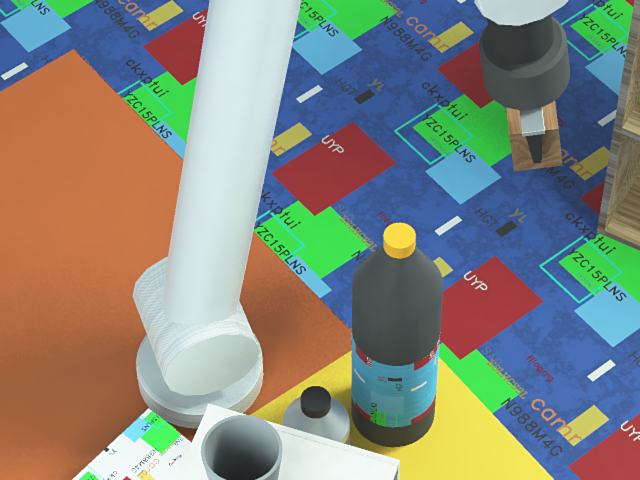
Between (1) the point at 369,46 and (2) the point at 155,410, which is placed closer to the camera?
(2) the point at 155,410

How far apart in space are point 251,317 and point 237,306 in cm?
15.4

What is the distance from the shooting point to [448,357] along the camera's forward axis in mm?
3358

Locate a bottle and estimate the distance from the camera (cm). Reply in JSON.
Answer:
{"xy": [395, 340], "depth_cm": 206.2}

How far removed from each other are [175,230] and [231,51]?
27.7 centimetres

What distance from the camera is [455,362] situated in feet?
11.000

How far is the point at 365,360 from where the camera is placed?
6.930 ft

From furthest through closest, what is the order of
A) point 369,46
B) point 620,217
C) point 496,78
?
point 369,46
point 620,217
point 496,78

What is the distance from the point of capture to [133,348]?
2299mm

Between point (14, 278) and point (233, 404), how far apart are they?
310 millimetres

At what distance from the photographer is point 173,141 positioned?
362.1 centimetres

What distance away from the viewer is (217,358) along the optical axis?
7.076 feet

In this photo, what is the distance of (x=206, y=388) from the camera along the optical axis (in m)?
2.193

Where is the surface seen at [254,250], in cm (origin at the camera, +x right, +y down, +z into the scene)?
(-7.3, 1.2, 237.5)

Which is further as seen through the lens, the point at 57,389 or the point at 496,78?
the point at 57,389

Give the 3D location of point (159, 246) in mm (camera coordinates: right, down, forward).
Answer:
(-179, 7, 2379)

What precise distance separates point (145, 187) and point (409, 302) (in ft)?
1.656

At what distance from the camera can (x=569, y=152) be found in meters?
3.601
